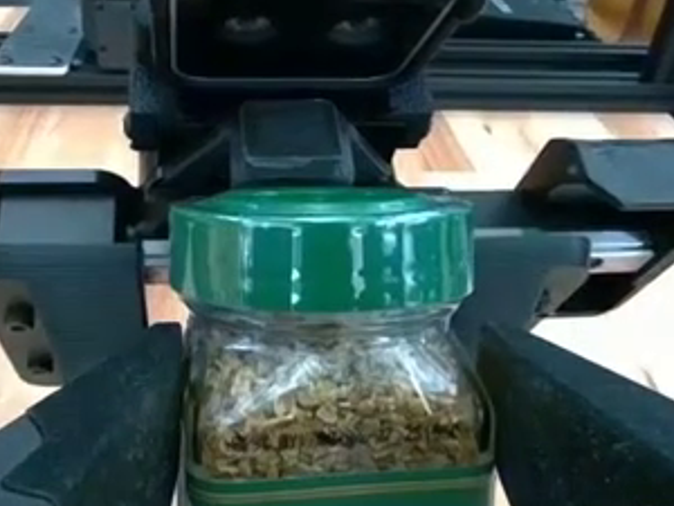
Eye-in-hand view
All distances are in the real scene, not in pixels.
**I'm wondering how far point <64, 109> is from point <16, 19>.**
16.7 cm

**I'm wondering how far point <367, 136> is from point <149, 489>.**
9.5 cm

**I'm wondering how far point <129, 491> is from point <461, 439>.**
4.1 cm

